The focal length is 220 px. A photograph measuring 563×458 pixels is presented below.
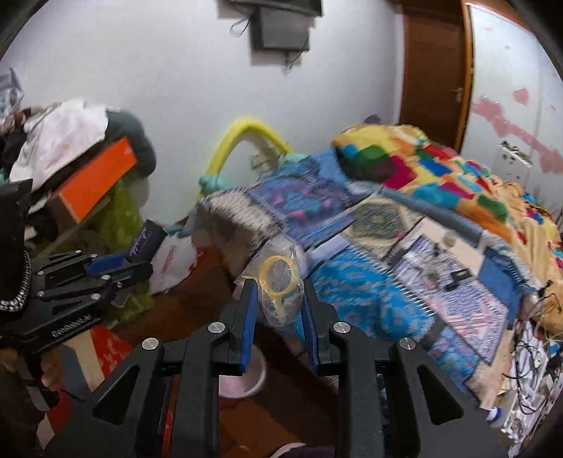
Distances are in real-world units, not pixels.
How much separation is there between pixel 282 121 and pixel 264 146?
0.220 meters

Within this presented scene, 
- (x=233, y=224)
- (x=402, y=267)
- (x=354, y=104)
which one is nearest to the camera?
(x=402, y=267)

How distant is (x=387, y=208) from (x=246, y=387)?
698 mm

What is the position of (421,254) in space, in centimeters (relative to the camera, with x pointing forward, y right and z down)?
(40.1, 32.5, 4.8)

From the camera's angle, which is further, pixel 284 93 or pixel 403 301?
pixel 284 93

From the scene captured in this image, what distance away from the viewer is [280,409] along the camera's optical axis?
0.534 meters

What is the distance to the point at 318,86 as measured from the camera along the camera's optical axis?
129.6cm

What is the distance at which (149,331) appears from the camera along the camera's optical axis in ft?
2.439

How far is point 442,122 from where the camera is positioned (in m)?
1.751

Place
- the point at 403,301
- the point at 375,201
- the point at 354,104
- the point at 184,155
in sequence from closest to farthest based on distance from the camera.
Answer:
the point at 403,301, the point at 375,201, the point at 184,155, the point at 354,104

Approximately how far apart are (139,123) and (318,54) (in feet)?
4.241

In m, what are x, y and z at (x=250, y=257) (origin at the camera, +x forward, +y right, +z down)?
(0.439, -0.049, 0.050)

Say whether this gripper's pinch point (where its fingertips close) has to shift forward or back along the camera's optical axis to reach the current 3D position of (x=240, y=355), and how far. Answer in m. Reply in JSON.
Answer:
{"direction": "back", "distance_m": 0.060}

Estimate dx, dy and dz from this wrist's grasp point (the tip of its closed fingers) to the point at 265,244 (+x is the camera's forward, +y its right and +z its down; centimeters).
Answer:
(29.4, -1.9, -1.4)

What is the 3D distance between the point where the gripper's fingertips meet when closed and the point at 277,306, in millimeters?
9

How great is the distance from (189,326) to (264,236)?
59.9cm

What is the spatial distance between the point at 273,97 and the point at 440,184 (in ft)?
3.410

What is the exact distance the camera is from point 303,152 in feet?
5.122

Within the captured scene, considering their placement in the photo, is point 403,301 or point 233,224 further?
point 233,224

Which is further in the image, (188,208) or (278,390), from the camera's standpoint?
(188,208)

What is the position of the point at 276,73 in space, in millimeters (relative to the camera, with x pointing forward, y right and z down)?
(1053, 12, -956)

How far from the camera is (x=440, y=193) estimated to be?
0.537m

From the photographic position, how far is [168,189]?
3.362 ft

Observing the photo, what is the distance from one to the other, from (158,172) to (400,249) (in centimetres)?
105.4

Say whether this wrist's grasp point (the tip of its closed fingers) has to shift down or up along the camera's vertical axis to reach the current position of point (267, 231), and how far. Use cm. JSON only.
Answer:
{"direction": "up", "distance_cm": 3.9}

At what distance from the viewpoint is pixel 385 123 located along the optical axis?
221.4 cm

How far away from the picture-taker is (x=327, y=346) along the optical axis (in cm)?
7.1
